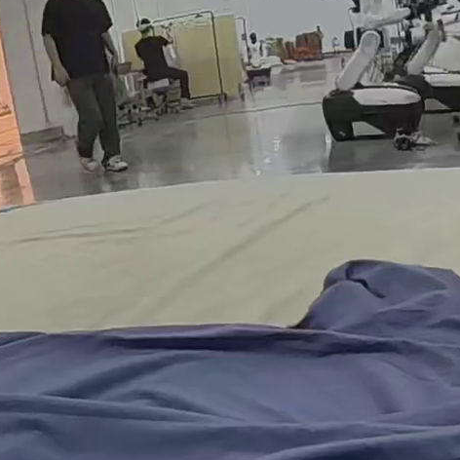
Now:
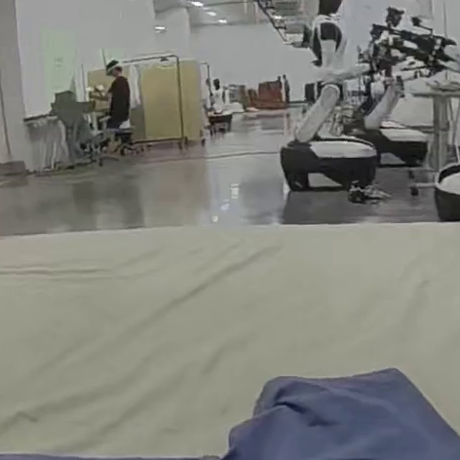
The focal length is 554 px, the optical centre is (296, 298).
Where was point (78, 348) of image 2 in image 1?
[118, 311]
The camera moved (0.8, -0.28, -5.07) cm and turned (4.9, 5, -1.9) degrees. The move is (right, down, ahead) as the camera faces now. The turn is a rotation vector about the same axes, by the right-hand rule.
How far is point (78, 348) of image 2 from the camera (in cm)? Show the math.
In image 1: (118, 311)
Lens distortion: too large to triangulate
Estimated depth ≈ 63.6 cm
